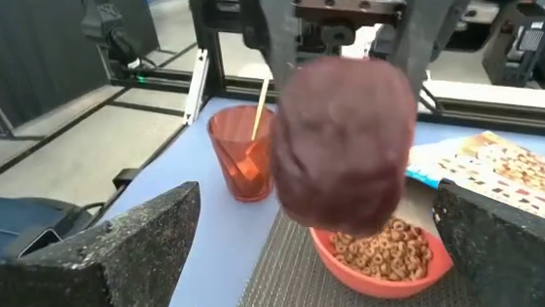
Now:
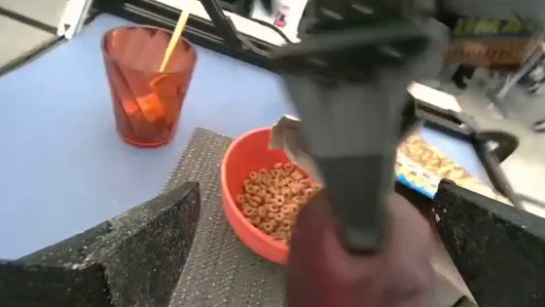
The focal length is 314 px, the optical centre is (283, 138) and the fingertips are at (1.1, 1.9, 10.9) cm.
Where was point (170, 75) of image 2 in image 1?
[260, 141]
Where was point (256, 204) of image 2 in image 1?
[348, 241]
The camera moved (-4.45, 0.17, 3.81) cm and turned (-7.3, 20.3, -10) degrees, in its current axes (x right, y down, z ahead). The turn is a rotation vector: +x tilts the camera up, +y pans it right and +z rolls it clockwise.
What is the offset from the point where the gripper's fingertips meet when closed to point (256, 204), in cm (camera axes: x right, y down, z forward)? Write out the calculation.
In image 1: (348, 241)
Lens distortion: small
With the camera's turn undone = (348, 241) rotated by (7.3, -20.3, 10) degrees = (221, 198)
Shift in x = 221 − 256 = -35 px
Pixels from centre = 221 − 283 = -62 px
Depth = (focal length × move right − pixels from centre × move ahead) / shift = (314 × (-4.45) − (-62) × 3.81) / (-35) = (-1397.3 − (-236.22)) / (-35) = -1161.08 / (-35) = 33.2 cm
Right of the camera = (x − centre x) × depth / focal length = (256 − 283) × 33.2 / 314 = -2.9 cm
Down from the camera = (y − centre y) × depth / focal length = (204 − 138) × 33.2 / 314 = 7.0 cm
From the fingertips = (right, down, depth) − fingertips = (-2.9, 7.0, 33.2) − (1.1, 1.9, 10.9) = (-4.0, 5.1, 22.3) cm
Between the fingers? no
